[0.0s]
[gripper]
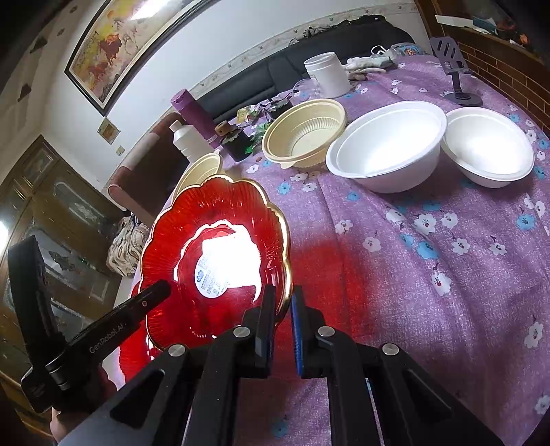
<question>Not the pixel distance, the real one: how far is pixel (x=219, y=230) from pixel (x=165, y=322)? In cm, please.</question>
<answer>~10.0cm</answer>
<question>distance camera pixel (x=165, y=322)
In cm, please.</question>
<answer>~16.1cm</answer>
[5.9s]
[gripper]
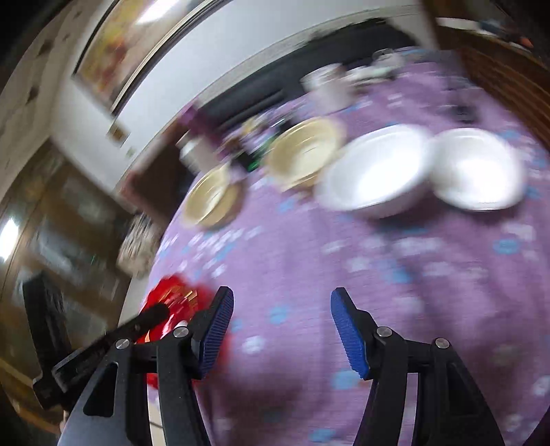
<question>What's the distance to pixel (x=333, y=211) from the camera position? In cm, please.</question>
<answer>~28.8cm</answer>
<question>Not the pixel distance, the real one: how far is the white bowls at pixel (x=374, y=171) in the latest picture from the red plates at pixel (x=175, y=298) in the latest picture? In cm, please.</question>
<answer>~37.4cm</answer>
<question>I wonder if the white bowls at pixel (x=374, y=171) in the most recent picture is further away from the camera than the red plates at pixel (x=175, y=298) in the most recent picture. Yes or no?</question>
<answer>no</answer>
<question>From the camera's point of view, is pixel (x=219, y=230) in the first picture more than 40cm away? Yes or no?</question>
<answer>no</answer>
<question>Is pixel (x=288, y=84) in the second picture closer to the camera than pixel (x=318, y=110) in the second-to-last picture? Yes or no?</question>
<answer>no</answer>
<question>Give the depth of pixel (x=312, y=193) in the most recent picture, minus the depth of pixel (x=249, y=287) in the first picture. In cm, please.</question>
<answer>17.4cm</answer>
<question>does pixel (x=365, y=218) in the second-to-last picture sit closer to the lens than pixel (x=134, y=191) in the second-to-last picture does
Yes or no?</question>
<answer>yes</answer>
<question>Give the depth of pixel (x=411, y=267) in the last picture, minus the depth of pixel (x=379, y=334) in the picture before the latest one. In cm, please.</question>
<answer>4.1cm</answer>
